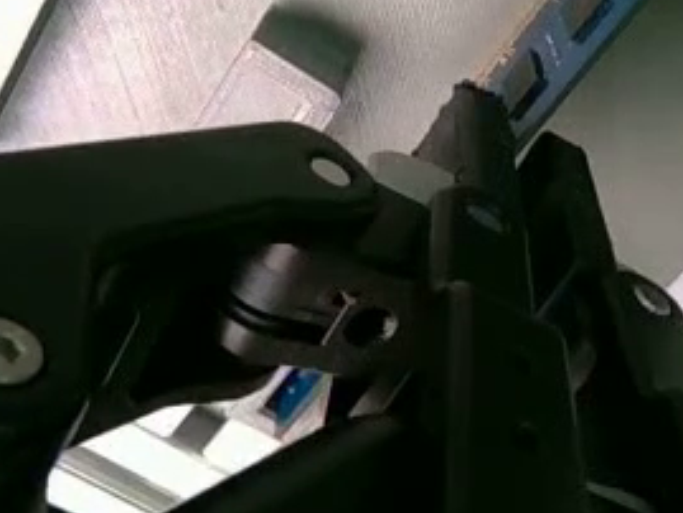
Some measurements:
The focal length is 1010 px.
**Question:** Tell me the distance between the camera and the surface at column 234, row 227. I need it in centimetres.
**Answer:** ~10.2 centimetres

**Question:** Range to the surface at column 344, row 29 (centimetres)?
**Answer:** ~16.8 centimetres

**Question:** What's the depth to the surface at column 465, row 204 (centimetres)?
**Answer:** ~12.0 centimetres

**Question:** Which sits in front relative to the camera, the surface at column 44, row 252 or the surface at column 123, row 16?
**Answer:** the surface at column 44, row 252

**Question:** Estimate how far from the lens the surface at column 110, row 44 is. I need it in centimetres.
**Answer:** ~17.5 centimetres

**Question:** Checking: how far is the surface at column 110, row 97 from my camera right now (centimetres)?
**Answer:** ~18.0 centimetres

